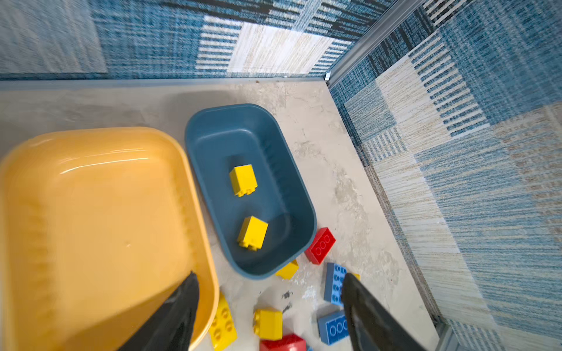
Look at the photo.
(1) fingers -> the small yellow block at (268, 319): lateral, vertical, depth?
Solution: 0.0 in to the left, 9.1 in down and 4.2 in forward to reach the small yellow block at (268, 319).
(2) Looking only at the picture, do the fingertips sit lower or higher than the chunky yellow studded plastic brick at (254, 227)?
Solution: In the picture, the fingertips appear lower than the chunky yellow studded plastic brick at (254, 227).
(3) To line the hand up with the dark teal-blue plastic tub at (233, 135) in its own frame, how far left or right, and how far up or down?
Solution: The sideways and vertical offset from the gripper's axis to the dark teal-blue plastic tub at (233, 135) is 2.6 in to the left and 1.0 in down.
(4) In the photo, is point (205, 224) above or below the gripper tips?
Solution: In the photo, point (205, 224) is above the gripper tips.
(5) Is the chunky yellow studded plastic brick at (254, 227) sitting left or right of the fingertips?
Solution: Left!
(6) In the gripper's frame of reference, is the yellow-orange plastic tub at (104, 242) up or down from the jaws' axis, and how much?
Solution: The gripper's vertical error to the yellow-orange plastic tub at (104, 242), expressed in its own frame, is 3.8 in down.
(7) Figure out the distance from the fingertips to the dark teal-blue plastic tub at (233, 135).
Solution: Estimated at 12.2 in.
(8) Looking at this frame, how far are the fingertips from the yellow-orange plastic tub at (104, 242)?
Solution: About 10.1 in straight-line.
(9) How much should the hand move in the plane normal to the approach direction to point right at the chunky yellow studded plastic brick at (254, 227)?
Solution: The alignment correction needed for the chunky yellow studded plastic brick at (254, 227) in the gripper's frame is 0.8 in to the left and 5.0 in down.
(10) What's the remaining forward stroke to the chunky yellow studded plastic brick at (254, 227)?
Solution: Still 7.0 in.
